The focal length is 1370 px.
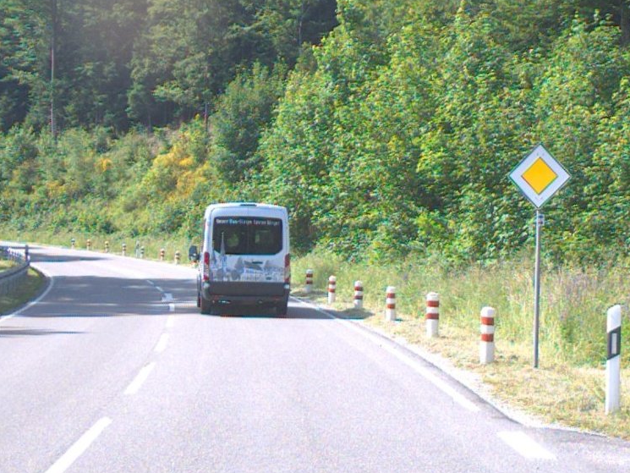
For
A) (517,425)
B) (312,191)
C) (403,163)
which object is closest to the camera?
(517,425)

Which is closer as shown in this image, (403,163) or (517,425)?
(517,425)

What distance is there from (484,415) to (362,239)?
37.6m

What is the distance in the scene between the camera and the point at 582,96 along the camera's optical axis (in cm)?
3582

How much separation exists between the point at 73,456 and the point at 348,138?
43.4 m

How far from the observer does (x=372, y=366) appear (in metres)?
17.9

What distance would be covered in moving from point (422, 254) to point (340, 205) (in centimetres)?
1004

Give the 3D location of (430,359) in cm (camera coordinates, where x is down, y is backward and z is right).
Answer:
(162, -1890, 162)

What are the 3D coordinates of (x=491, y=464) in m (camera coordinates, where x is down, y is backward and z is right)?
(1.56, -9.74, 1.27)

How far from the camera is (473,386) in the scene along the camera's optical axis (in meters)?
15.2

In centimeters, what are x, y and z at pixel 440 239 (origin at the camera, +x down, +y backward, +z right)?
(7, -3910, 360)

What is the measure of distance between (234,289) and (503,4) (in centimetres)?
3312

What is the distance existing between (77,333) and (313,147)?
3306 cm

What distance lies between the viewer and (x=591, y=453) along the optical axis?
412 inches

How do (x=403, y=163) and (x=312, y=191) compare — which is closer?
(x=403, y=163)

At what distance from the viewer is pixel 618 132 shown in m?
33.7

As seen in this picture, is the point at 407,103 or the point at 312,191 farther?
the point at 312,191

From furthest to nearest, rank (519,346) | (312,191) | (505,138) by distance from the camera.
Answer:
(312,191)
(505,138)
(519,346)

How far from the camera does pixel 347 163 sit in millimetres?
50989

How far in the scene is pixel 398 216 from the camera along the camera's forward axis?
41.9 metres

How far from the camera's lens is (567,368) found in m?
16.5

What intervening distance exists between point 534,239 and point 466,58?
1076cm

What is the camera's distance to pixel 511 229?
3383 cm
